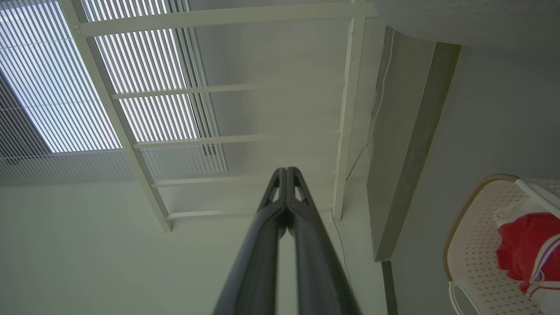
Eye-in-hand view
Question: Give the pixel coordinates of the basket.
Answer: x=477, y=236

